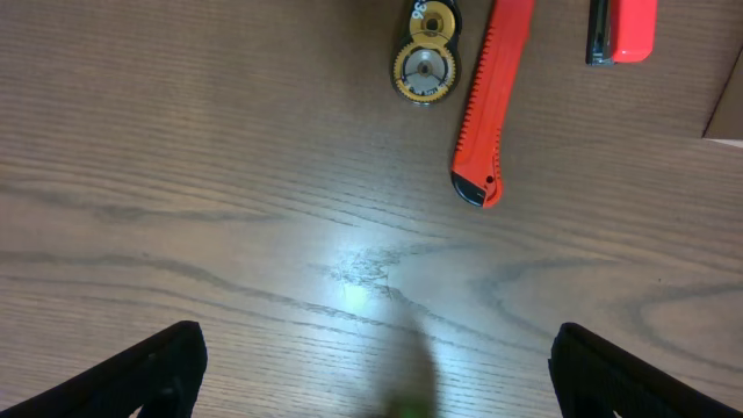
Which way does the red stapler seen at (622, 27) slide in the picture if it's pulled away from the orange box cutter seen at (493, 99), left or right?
right
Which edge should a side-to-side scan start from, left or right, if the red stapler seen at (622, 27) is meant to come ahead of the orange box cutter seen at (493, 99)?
right
